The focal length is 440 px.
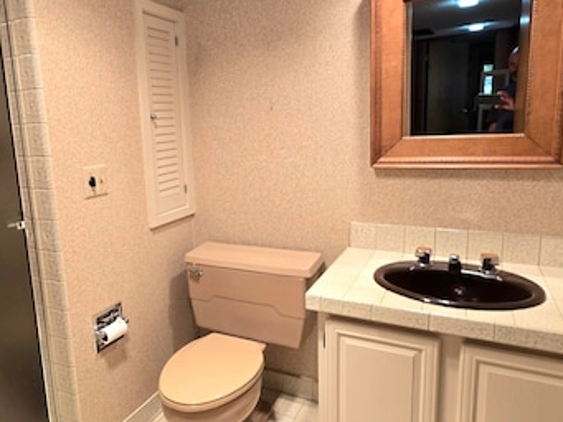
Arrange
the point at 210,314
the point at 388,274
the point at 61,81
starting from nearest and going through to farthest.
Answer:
1. the point at 61,81
2. the point at 388,274
3. the point at 210,314

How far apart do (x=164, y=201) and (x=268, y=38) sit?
92cm

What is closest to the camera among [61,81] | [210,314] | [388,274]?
[61,81]

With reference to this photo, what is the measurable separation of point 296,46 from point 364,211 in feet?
2.64

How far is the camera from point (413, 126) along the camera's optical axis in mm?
1904

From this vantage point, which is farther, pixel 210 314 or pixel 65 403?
pixel 210 314

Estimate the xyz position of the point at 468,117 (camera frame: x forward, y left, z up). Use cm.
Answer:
(183, -69, 36)

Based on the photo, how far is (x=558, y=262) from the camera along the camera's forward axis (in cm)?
181

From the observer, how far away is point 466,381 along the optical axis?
1.45 metres

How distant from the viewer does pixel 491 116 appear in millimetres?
1804

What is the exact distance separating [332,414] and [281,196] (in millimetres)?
987

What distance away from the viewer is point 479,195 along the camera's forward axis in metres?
1.87

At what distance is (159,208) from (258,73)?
807mm

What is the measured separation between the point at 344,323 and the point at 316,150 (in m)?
0.85

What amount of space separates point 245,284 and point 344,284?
55 centimetres

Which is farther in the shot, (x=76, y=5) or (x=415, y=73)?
(x=415, y=73)

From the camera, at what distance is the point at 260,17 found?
81.5 inches

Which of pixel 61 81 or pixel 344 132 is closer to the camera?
pixel 61 81

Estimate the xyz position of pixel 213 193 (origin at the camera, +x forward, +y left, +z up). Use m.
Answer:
(2.33, 0.37, 0.09)

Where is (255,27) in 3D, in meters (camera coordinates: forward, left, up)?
(2.09, 0.14, 0.87)

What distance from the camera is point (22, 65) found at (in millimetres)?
1446

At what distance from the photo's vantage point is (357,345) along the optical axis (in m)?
1.56

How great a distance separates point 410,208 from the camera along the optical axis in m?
1.98
